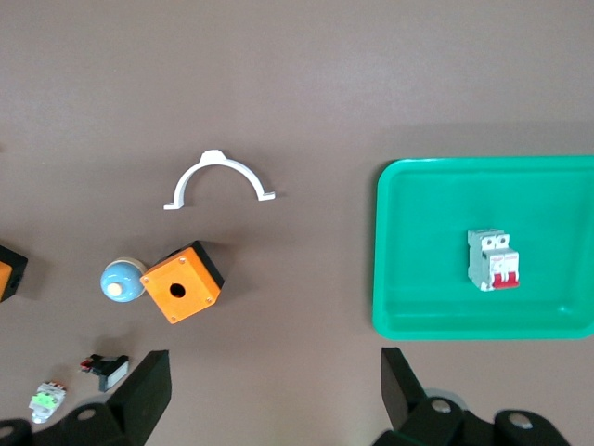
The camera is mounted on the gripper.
### The circuit breaker located at [494, 269] width? I need it in inches. Just the number.
2.4

### Guess how far the circuit breaker located at [494, 269] is from the lens. I need it in inches. Just the number.
17.6

### what's the real distance the green tray located at [536, 199] to the circuit breaker located at [494, 269]
I need it in inches. Just the number.
5.1

